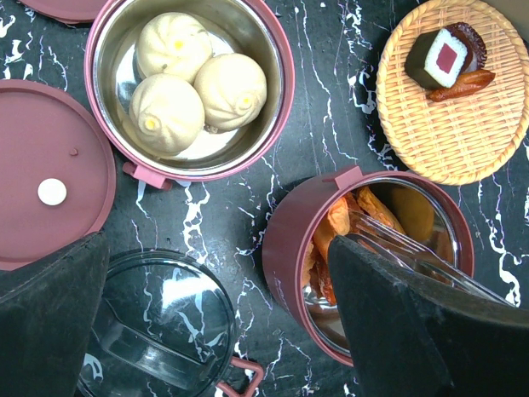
[request] Which side of centre, left or right, is the only one the maroon lid seen at (x=71, y=5) is present in?
[reply] left
[request] After mirroring the image top-to-bottom, is the maroon lid seen at (x=71, y=5) on the left or right side?
[reply] left
